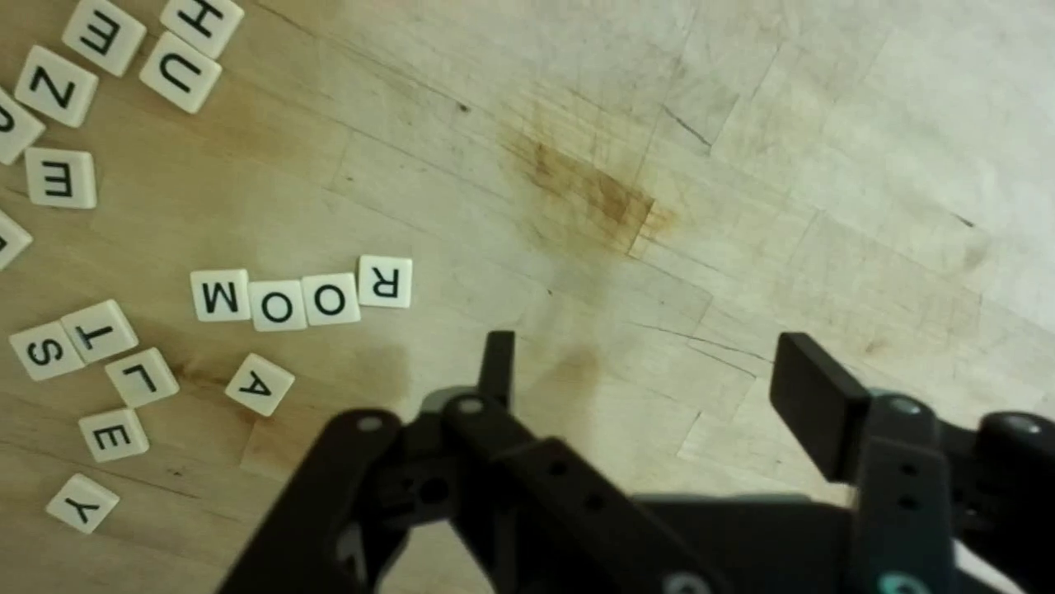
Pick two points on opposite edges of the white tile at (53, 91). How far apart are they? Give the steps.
Physical size ≈ 1.9 cm
Edge pixels: (43, 113), (69, 61)
Apparent size = sqrt((69 - 43)^2 + (113 - 61)^2) = 58 px
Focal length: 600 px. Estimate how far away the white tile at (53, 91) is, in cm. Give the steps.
Distance = focal length * physical size / apparent size = 600 * 1.9 / 58 = 19.7 cm
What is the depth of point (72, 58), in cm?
19.3
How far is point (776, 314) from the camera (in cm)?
24.5
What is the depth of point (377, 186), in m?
0.21
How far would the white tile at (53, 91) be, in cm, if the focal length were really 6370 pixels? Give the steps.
Distance = focal length * physical size / apparent size = 6370 * 1.9 / 58 = 208.7 cm
